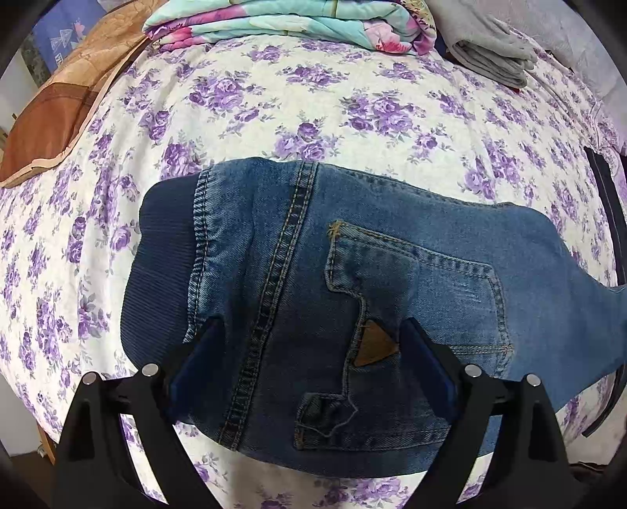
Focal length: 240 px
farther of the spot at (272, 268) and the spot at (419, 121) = The spot at (419, 121)
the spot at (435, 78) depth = 0.208 m
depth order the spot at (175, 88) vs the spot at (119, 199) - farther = The spot at (175, 88)
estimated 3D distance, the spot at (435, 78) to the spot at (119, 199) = 0.359 m
